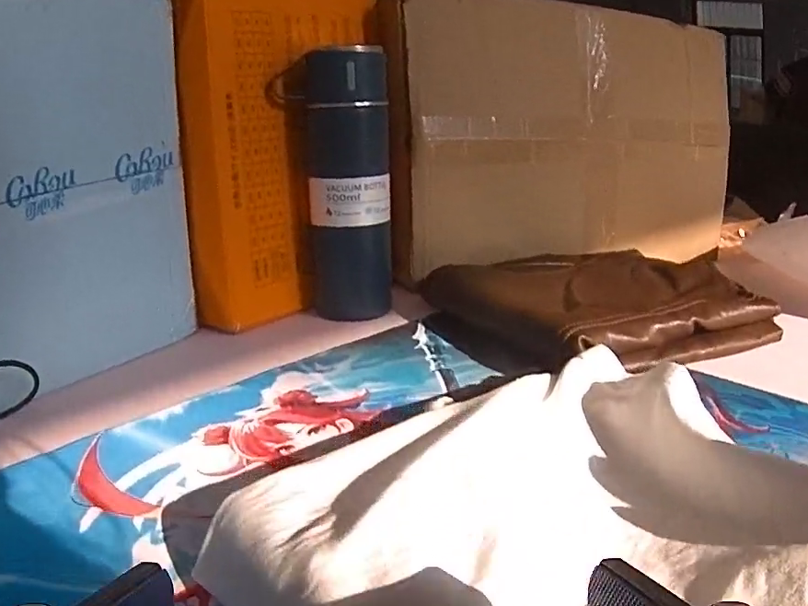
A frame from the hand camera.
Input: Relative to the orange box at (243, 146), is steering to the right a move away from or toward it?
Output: away from
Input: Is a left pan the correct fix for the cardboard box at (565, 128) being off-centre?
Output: no
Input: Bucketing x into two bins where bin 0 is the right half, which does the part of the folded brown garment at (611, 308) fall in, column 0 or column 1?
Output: column 0
